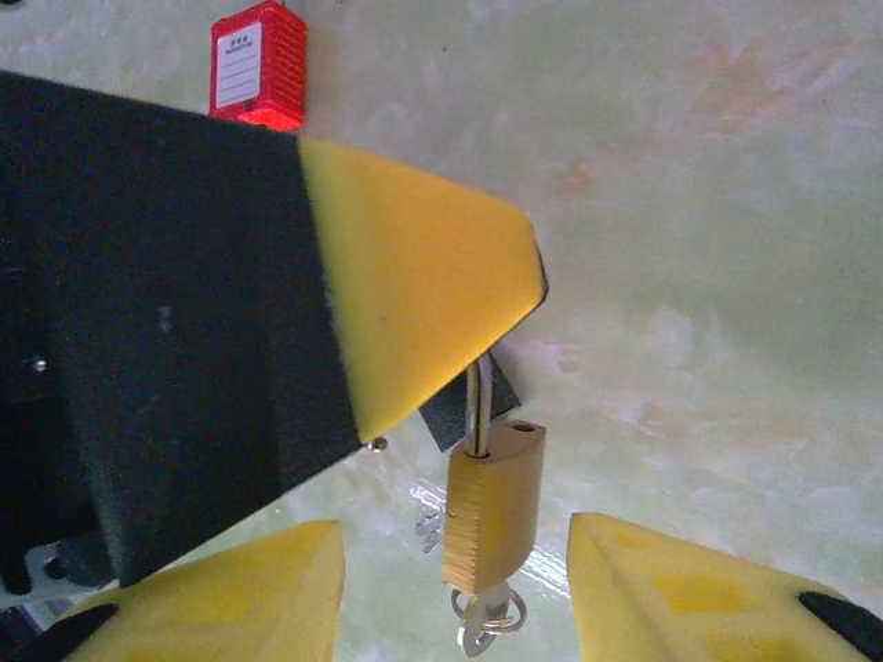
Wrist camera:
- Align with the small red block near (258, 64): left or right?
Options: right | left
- left
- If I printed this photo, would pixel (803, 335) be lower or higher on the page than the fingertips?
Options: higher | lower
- higher
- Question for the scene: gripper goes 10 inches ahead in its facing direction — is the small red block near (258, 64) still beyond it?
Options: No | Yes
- No
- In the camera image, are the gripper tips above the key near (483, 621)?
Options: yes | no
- yes
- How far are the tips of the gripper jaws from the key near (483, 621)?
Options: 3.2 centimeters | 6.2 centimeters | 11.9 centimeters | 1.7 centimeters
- 1.7 centimeters
